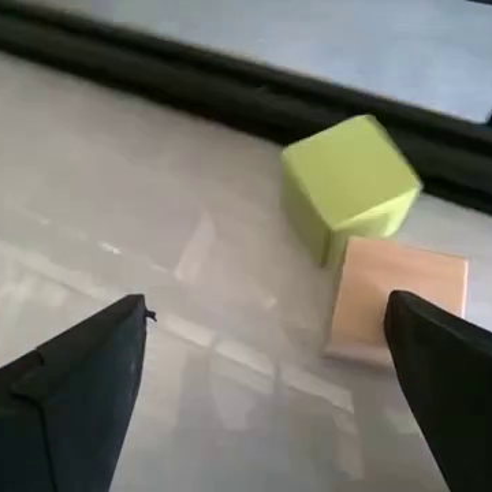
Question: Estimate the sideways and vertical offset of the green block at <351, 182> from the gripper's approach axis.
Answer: right 2.5 cm and up 2.9 cm

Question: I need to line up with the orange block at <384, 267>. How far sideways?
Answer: right 3.3 cm

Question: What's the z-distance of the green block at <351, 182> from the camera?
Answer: about 12.1 cm

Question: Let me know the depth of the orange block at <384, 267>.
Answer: about 11.8 cm

